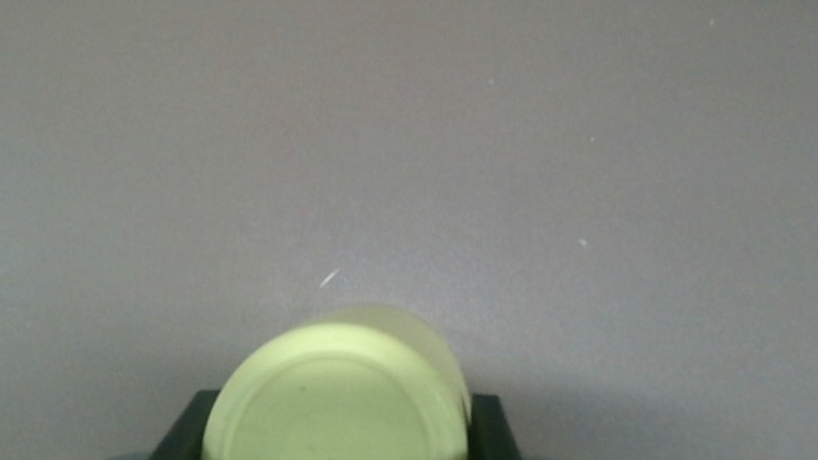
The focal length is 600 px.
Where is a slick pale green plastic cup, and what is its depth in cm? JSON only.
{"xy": [334, 439], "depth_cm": 12.3}
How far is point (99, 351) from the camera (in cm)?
21.0
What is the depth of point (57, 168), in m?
0.228
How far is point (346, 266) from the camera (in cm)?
21.4
